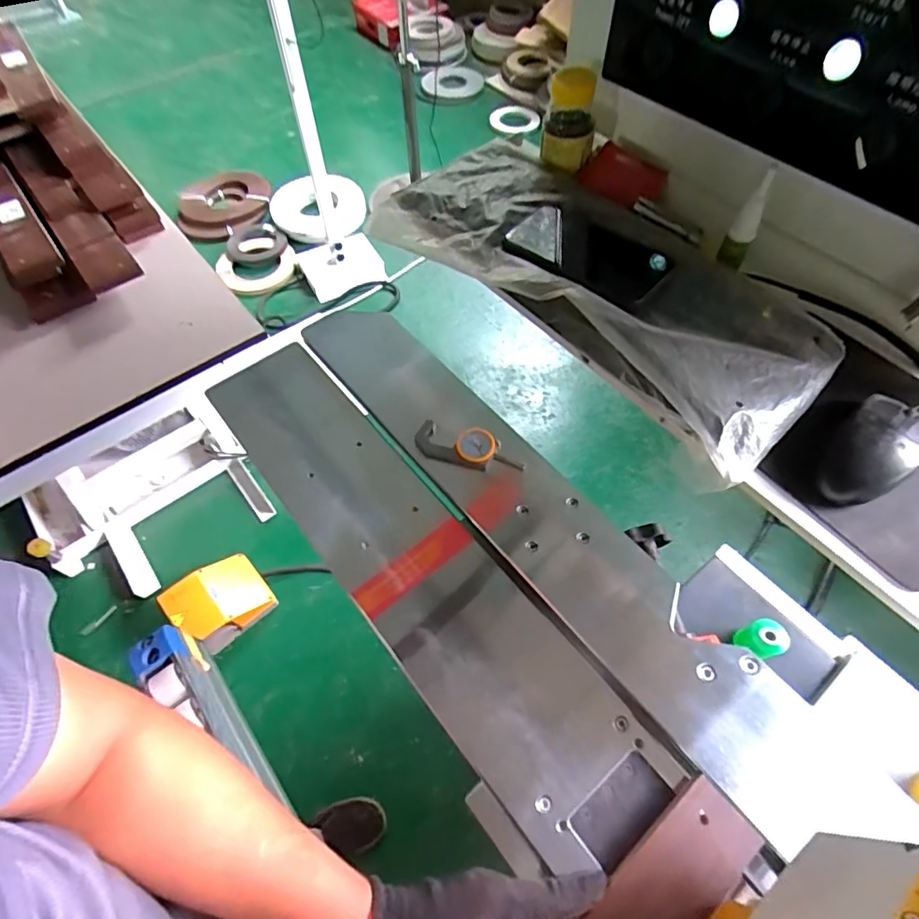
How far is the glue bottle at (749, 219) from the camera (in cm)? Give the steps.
Endpoints: (775, 168), (724, 265)
True size ≈ 10.4 cm
Size in pixels = √((775 - 724)² + (265 - 168)²) = 110 px
Focal length ≈ 530 px
Depth = focal length · true size / size in pixels = 530 · 10.4 / 110 = 50.1 cm
